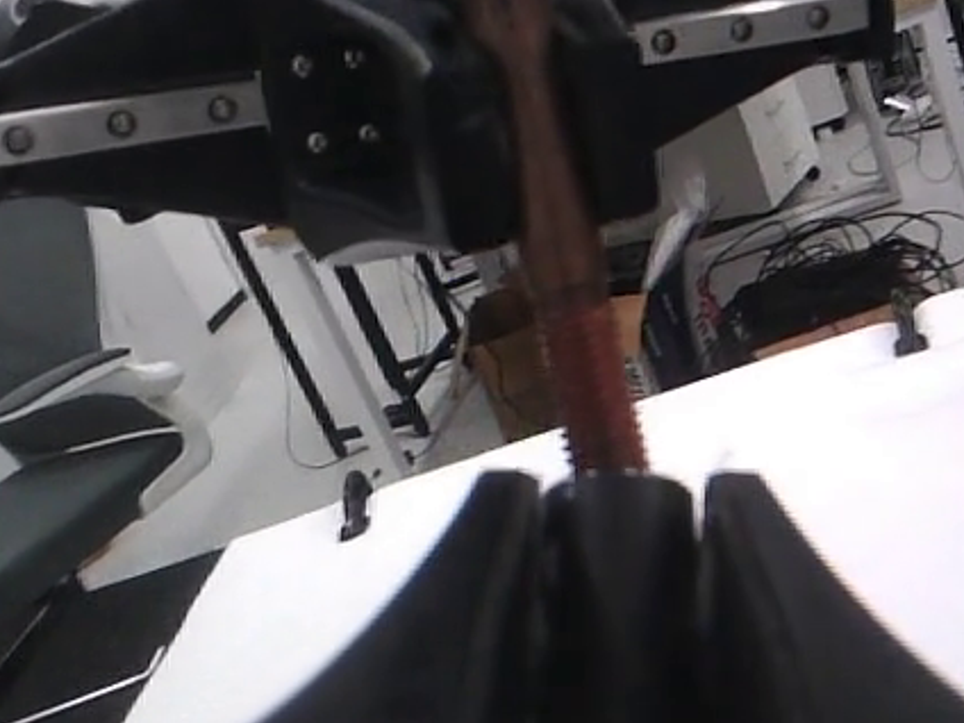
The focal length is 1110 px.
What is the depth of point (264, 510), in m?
2.699
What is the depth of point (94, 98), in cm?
17.9
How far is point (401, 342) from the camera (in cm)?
329.5
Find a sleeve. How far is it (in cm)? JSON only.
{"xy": [621, 665], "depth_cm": 10.4}
